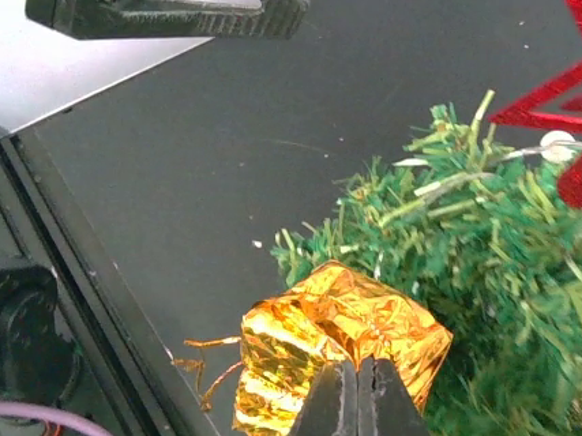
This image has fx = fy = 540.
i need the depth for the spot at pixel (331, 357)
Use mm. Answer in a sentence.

The camera is separated from the spot at pixel (331, 357) by 91 mm.

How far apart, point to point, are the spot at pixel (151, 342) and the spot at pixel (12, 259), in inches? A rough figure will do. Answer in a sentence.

distance from the spot at pixel (151, 342) to the spot at pixel (12, 259) is roughly 6 in

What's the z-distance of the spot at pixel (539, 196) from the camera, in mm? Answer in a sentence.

The estimated depth of the spot at pixel (539, 196) from the camera is 142 mm.

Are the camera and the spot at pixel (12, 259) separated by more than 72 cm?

No.

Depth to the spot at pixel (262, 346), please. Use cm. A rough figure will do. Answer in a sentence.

In camera coordinates, the spot at pixel (262, 346) has a depth of 10 cm.

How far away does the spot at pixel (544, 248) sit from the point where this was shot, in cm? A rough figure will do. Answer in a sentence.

In this image, the depth of the spot at pixel (544, 248) is roughly 16 cm.

